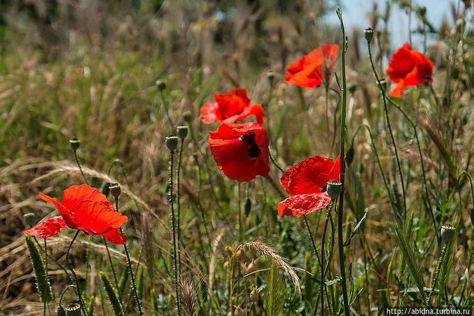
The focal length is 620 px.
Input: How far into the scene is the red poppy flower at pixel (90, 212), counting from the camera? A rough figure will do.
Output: 49 cm
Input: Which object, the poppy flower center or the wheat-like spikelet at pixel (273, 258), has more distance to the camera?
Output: The poppy flower center
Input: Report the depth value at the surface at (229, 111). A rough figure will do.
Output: 69 cm
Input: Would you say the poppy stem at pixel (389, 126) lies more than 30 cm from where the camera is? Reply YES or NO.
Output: YES
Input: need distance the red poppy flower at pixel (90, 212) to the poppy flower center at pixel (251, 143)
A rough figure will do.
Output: 18 cm
